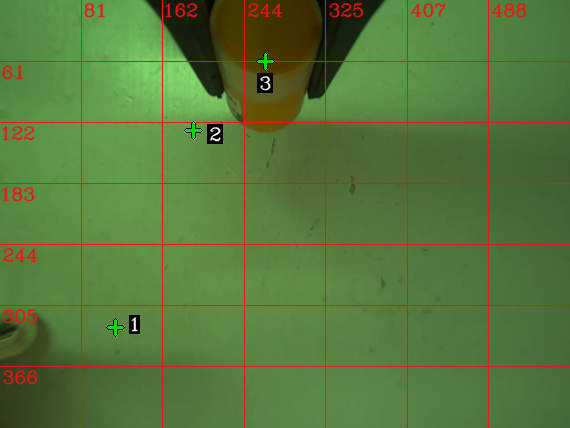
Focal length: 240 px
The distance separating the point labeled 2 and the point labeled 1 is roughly 12.4 cm.
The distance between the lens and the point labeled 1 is 14.0 cm.
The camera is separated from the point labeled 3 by 6.0 cm.
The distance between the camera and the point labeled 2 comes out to 14.5 cm.
